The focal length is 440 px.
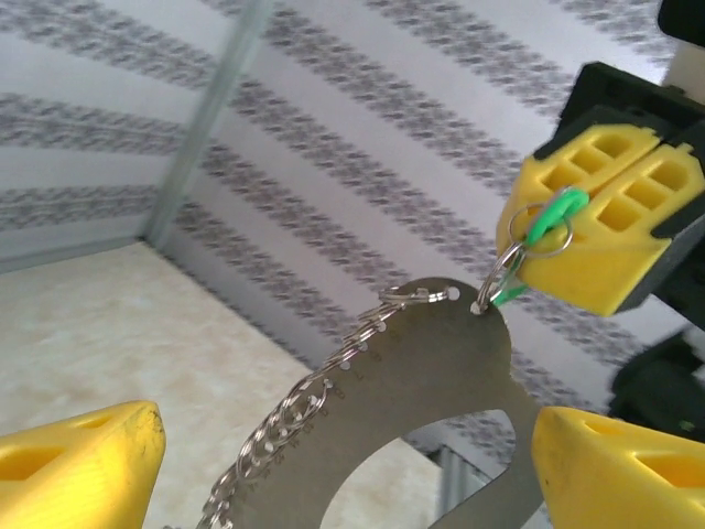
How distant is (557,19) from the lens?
63.7 centimetres

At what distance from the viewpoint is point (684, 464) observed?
0.235 feet

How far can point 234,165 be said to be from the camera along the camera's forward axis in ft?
2.762

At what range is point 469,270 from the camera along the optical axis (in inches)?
29.67

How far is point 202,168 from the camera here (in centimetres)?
86.3

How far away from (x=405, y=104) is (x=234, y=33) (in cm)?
33.9

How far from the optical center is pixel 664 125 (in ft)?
0.506

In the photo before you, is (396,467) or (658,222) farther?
(396,467)

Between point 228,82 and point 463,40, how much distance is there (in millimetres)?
422

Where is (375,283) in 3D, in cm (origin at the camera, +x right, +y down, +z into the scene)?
(5.6, 2.9, 80.9)

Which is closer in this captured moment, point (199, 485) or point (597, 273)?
point (597, 273)

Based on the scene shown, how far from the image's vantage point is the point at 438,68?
698 mm

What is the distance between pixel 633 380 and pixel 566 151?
34.7cm

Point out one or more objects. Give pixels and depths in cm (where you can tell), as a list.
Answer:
- small rings (338, 358)
- keyring (430, 376)
- green key tag (552, 213): 13.1 cm

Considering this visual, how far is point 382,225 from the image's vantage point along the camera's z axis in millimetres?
782

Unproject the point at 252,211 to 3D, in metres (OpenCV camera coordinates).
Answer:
(-0.181, -0.112, 0.851)

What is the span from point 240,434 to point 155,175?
1.718 feet

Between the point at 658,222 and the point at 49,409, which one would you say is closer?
the point at 658,222
